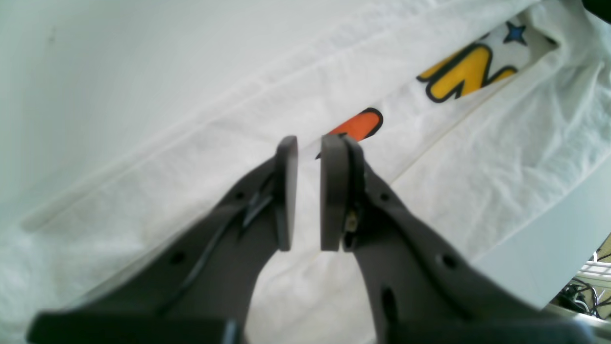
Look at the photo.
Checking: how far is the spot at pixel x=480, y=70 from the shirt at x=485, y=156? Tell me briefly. Best guess: 0.071 m.
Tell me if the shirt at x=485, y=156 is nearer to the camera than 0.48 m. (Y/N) Y
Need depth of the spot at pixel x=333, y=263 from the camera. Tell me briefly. The depth is 0.197 m.
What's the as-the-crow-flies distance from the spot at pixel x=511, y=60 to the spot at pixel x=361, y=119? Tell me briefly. Straight line: 0.139 m.
